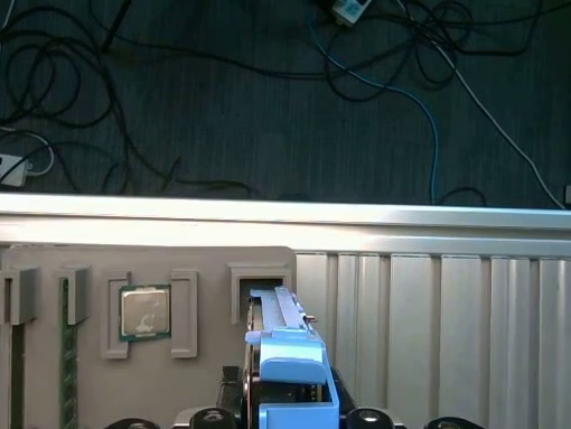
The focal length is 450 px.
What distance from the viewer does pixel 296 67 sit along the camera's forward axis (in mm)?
1180

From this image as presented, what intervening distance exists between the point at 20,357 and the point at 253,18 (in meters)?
1.079

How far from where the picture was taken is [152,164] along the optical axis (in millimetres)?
1121

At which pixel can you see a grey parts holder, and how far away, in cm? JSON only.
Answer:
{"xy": [206, 277], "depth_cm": 30.8}

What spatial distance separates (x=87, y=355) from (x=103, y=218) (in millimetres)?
96

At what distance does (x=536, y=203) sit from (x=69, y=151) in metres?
1.255

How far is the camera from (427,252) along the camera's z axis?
34.1 cm

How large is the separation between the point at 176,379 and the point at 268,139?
2.998 ft

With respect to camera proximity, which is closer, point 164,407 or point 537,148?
point 164,407

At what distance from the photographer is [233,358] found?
309 mm

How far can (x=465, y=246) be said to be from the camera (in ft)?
1.128

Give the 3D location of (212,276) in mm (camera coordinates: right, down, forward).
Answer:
(-52, 43, 309)

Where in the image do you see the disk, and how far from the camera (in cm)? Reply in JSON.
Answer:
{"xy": [289, 326], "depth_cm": 15.1}

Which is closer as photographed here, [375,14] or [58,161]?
[58,161]

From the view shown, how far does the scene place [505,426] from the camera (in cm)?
34.2

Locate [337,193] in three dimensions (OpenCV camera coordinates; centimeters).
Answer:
(13.5, -5.6, 118.0)

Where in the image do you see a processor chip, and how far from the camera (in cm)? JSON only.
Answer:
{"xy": [143, 313], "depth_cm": 29.6}

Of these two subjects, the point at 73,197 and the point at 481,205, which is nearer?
the point at 73,197

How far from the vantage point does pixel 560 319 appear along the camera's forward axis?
35.1 cm

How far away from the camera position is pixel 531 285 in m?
0.351
